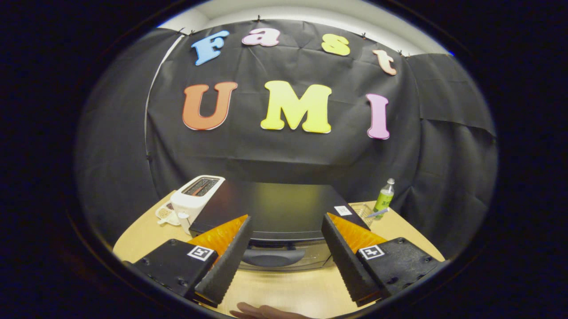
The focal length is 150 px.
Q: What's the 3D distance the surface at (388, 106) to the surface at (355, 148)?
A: 0.401 m
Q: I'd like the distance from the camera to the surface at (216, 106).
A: 0.610 m
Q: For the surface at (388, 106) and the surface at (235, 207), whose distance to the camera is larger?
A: the surface at (388, 106)
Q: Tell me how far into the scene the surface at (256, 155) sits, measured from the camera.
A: 0.686 m
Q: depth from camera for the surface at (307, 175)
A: 0.721 m
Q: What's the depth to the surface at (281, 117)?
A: 0.664 m
